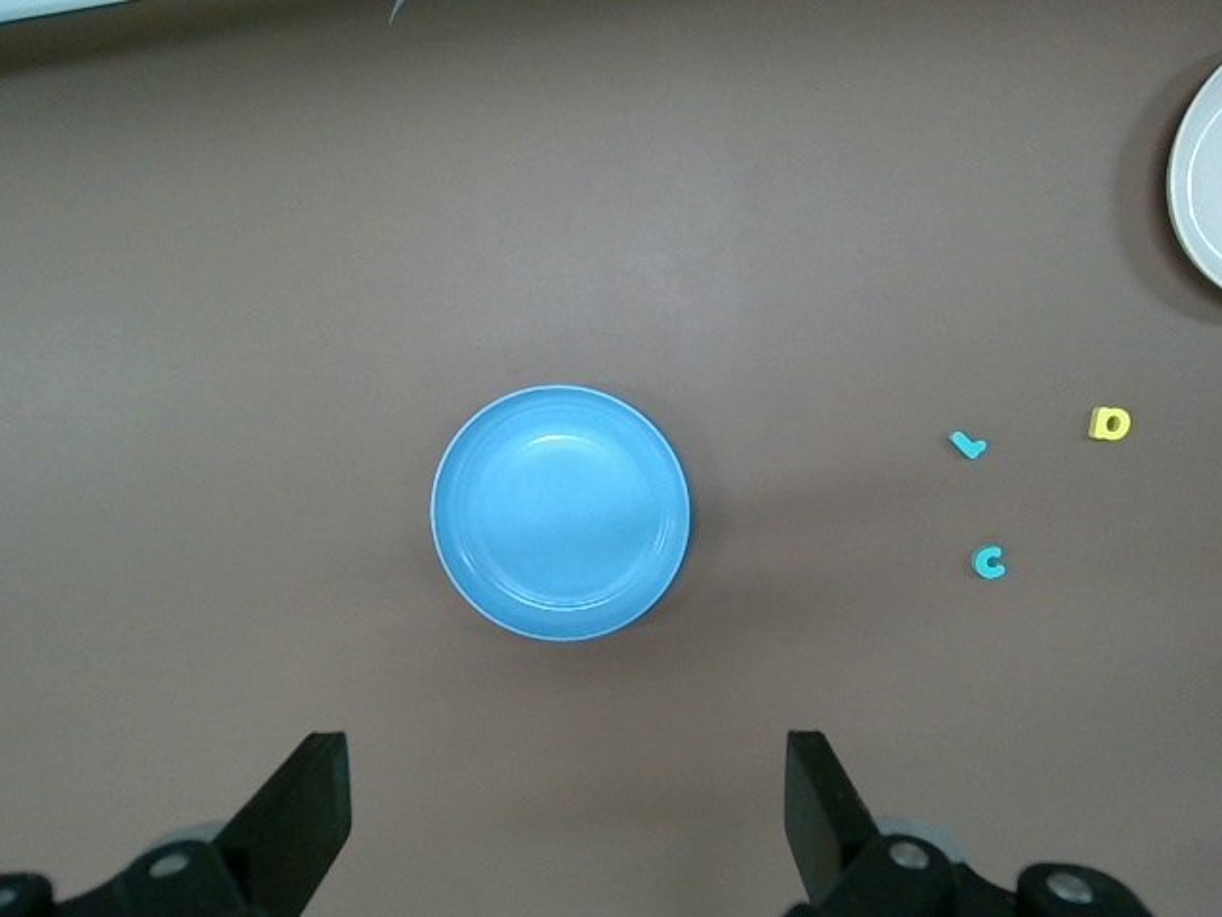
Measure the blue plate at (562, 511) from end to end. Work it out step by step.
Actual size ≈ 19.6 cm
Opposite edges: (432, 512), (688, 512)
Apparent size = 688 - 432 = 256 px
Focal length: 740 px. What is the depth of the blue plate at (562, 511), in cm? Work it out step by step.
Distance from the camera = focal length * actual size / apparent size = 740 * 19.6 / 256 = 56.7 cm
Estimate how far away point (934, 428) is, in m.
0.566
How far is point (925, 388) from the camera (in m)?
0.563
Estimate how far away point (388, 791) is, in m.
0.620
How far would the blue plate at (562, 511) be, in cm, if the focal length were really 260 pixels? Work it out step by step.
Distance from the camera = focal length * actual size / apparent size = 260 * 19.6 / 256 = 19.9 cm
